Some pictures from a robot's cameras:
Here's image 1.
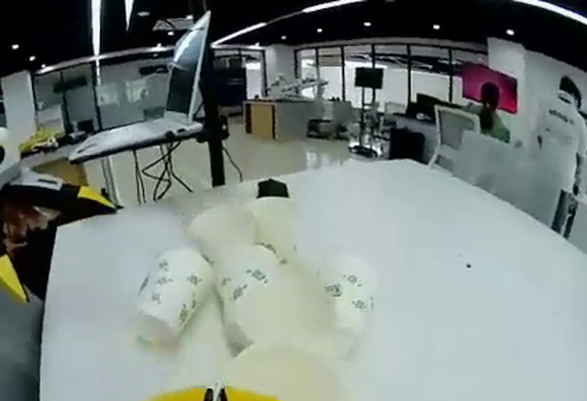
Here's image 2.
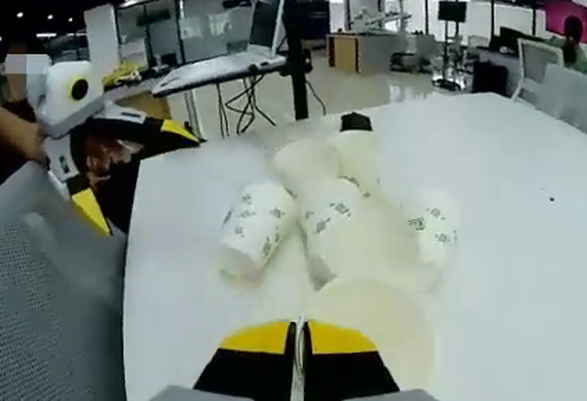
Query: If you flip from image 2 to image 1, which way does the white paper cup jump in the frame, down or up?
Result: down
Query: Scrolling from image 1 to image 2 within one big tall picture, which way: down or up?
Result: down
